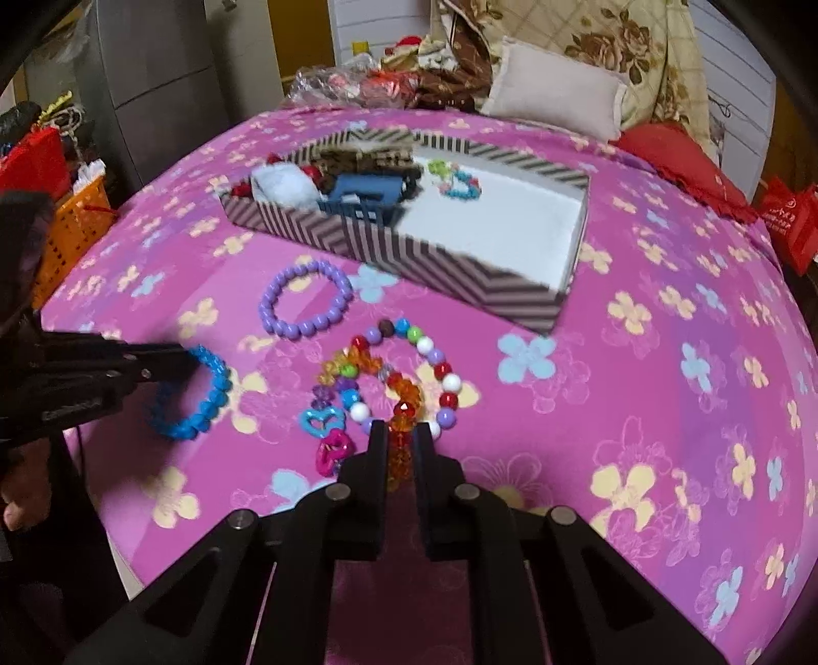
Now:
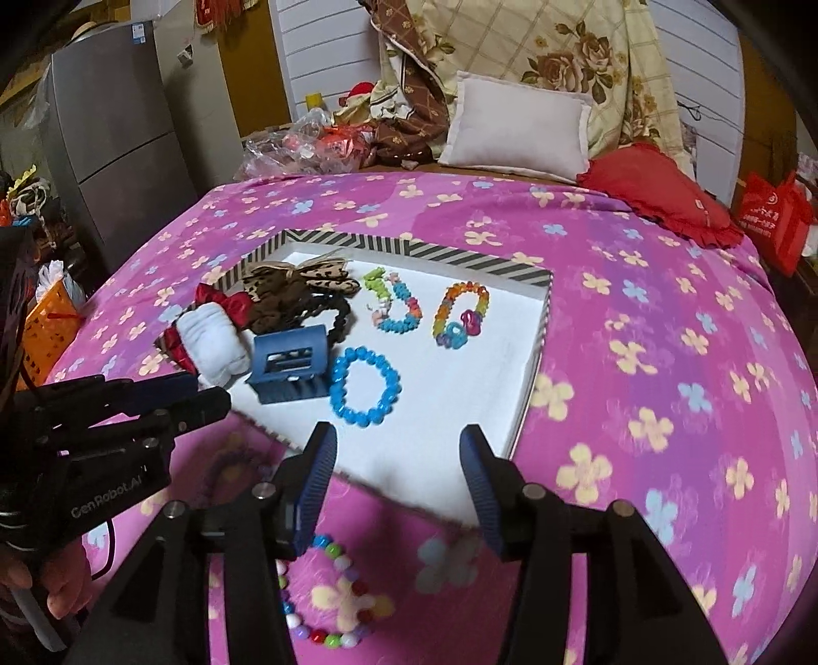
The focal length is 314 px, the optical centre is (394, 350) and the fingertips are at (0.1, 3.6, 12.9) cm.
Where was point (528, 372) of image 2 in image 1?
[575, 236]
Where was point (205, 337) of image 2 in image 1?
[283, 181]
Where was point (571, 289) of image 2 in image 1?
[603, 202]
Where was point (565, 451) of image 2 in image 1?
[611, 293]
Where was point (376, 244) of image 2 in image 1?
[438, 143]
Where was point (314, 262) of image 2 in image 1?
[382, 148]
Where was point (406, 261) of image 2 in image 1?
[465, 159]
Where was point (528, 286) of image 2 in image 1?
[569, 187]
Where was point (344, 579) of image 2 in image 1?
[425, 365]
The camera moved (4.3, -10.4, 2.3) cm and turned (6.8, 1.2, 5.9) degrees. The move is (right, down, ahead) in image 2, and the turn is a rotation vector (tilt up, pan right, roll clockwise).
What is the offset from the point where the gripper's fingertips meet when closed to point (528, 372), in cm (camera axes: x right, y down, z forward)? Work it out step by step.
Match in image 1: (575, 236)
Lens distortion: too large to triangulate
Depth ≈ 21.7 cm
Right of the camera ≈ 10.0 cm
Down from the camera ≈ 1.7 cm
Offset = (right, down, depth) - fingertips = (10.0, 1.7, 21.7) - (0.1, 3.6, 12.9) = (9.9, -1.9, 8.8) cm
Between the fingers? no
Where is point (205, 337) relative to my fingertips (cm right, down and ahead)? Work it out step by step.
Match in image 1: (283, 181)
Lens distortion: too large to triangulate
Depth ≈ 24.2 cm
Right of the camera ≈ -16.7 cm
Down from the camera ≈ -1.1 cm
Offset = (right, down, depth) - fingertips = (-16.7, -1.1, 24.2) - (0.1, 3.6, 12.9) = (-16.8, -4.7, 11.3) cm
Between the fingers? no
